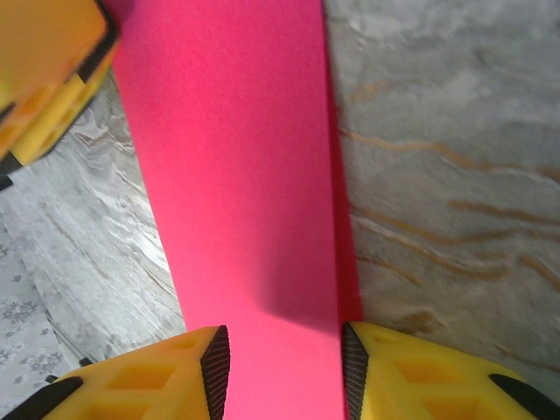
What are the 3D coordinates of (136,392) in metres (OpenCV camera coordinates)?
(-0.026, 0.032, 0.060)

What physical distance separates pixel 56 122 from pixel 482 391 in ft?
0.48

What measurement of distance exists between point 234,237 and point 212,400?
0.05 metres

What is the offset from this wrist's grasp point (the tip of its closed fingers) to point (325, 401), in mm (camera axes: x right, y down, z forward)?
(13, 28, 19)

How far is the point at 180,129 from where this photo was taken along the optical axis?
11.3 centimetres

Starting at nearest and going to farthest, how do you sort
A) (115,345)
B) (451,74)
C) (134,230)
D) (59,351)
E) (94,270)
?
(451,74)
(134,230)
(94,270)
(115,345)
(59,351)

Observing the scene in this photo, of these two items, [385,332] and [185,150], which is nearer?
[385,332]

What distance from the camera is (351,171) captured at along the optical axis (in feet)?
0.25

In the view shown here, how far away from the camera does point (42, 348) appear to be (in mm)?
641

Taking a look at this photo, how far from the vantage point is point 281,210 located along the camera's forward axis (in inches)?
3.72

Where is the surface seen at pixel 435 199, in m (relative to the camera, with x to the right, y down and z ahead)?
(0.030, -0.002, 0.066)

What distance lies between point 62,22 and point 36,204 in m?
0.29

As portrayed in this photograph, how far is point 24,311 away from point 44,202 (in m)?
0.46

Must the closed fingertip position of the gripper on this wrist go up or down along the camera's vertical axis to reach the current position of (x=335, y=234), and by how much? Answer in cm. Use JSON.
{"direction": "up", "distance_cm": 2.9}

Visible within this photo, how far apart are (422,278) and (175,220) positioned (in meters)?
0.10

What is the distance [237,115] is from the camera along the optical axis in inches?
3.65

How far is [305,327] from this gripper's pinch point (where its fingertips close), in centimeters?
1.3

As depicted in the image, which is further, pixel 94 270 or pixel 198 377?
pixel 94 270

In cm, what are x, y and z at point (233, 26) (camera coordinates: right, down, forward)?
(-1.2, -4.4, 8.2)

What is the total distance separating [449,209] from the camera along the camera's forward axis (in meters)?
0.07

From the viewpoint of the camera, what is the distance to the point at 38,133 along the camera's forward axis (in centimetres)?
12.0

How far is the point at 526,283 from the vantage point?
0.06 metres

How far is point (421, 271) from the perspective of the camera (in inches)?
2.90

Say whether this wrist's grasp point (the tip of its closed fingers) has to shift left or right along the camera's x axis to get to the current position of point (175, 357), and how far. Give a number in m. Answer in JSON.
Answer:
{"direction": "left", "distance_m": 0.023}

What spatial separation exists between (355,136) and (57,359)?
0.80 metres

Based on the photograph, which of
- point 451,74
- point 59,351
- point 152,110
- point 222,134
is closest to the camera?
point 451,74
